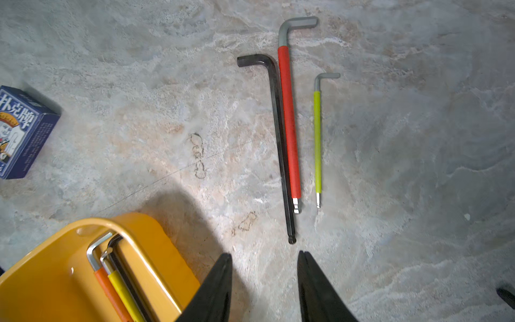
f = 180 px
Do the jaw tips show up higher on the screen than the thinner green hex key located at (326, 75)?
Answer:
no
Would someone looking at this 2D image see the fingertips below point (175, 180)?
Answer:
yes
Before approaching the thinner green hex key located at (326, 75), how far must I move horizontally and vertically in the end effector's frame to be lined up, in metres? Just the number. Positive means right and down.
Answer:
0.082, -0.074
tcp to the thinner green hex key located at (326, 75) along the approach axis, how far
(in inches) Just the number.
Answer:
7.4
